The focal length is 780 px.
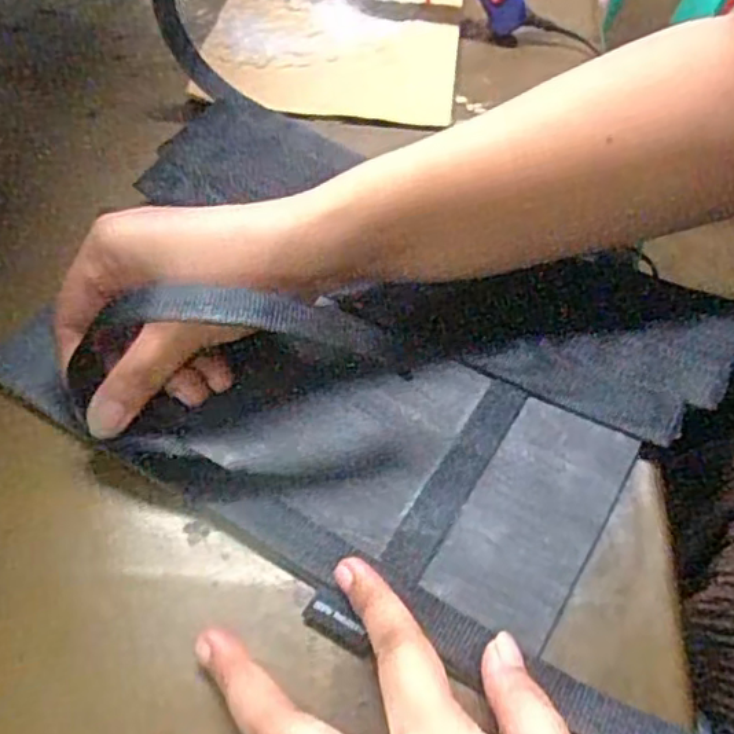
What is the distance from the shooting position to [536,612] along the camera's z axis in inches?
10.84

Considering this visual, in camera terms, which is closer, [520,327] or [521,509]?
[521,509]

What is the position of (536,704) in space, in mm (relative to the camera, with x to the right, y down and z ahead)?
(51, 101, 234)

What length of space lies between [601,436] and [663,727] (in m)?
0.111

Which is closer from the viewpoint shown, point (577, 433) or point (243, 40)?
point (577, 433)

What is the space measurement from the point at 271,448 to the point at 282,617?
0.067 meters

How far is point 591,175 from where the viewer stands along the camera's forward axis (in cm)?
31.5

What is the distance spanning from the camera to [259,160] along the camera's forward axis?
16.69 inches

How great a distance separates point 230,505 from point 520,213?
16.5cm

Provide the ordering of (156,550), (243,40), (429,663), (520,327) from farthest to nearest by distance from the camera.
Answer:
(243,40) → (520,327) → (156,550) → (429,663)

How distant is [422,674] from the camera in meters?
0.230

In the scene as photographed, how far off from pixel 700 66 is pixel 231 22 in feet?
1.030

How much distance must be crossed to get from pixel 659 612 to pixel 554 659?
0.045 metres

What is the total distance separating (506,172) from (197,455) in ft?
0.552

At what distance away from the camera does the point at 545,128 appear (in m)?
0.312

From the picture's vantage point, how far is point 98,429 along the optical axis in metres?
0.310

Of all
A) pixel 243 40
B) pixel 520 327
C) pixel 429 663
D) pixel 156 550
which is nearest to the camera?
pixel 429 663

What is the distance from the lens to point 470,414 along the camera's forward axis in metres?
0.325

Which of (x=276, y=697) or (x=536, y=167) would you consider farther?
(x=536, y=167)

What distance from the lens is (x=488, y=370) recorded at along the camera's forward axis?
0.340 meters

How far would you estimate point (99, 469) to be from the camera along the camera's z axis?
31.0 cm

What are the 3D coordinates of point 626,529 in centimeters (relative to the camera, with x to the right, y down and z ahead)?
(10.1, 6.3, 29.8)

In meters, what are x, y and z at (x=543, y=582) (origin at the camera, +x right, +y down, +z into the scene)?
(0.065, 0.078, 0.283)
